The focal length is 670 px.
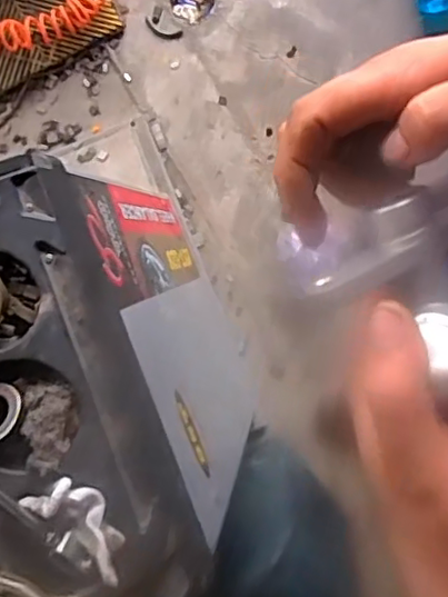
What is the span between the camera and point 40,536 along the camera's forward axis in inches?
28.00

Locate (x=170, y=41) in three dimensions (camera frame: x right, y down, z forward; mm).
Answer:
(-117, -552, 1367)

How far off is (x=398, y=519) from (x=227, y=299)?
1.12 m

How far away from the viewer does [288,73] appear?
52.84 inches

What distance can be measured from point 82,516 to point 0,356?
0.568ft

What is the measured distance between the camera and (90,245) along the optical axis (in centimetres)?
82.0

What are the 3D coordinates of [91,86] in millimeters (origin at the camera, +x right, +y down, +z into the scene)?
(-290, -466, 1421)

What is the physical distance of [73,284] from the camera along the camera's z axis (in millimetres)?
731

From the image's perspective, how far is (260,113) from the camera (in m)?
1.38

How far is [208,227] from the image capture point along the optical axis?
1414 millimetres

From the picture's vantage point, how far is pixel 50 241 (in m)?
0.72

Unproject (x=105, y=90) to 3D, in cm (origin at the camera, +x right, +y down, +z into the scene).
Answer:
(-26.0, -45.4, 141.4)

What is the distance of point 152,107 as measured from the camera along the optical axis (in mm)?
1398

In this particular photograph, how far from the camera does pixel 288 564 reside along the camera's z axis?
1.00m

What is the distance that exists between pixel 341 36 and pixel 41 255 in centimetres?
96.0

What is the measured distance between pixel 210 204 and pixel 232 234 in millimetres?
79
